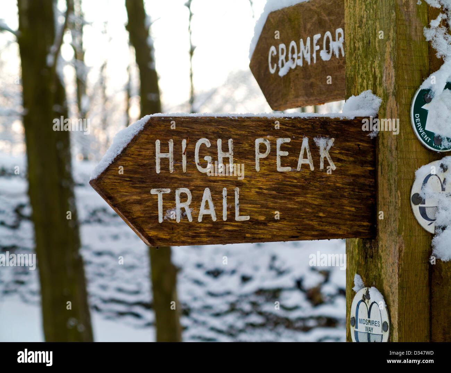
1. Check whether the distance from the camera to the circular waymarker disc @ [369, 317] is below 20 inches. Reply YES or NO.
NO
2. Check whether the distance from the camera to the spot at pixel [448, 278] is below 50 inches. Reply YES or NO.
YES
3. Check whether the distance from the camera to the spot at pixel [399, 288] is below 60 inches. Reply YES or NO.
YES
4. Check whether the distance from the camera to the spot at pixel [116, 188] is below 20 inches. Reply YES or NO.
NO
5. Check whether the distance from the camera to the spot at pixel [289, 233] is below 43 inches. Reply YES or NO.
YES
